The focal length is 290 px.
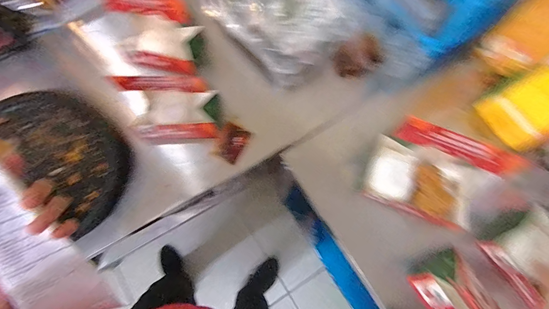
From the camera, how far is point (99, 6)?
2.341ft

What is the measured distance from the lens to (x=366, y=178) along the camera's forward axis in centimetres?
51.8

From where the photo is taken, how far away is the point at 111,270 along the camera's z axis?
49.13 inches

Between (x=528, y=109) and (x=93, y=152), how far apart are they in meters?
0.862

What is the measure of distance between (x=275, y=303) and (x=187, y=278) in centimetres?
40.9

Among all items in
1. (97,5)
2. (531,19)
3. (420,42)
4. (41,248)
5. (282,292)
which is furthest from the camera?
(282,292)

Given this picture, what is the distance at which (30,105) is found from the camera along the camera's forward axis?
0.616 m

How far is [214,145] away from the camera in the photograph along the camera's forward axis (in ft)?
2.125

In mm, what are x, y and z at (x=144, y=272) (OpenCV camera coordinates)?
(-575, 523, 1280)

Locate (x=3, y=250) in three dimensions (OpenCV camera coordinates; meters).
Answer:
(-0.257, 0.091, 0.275)

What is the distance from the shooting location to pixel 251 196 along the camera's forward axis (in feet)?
4.332

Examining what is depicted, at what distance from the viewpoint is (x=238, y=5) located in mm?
617

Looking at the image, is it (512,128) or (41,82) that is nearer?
(512,128)

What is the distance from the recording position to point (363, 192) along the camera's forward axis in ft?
1.703

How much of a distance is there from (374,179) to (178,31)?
1.759ft

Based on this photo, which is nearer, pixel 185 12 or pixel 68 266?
pixel 68 266

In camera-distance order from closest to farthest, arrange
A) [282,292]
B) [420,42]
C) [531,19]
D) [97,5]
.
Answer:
[531,19]
[420,42]
[97,5]
[282,292]

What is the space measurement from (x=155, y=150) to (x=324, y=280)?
101.0cm

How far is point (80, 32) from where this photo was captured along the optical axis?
29.05 inches

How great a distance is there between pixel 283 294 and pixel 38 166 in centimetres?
105.6

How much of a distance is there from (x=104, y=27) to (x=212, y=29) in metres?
0.285

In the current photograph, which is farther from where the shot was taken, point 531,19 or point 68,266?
point 531,19

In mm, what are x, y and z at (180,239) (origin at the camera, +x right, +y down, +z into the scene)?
(-431, 388, 1318)
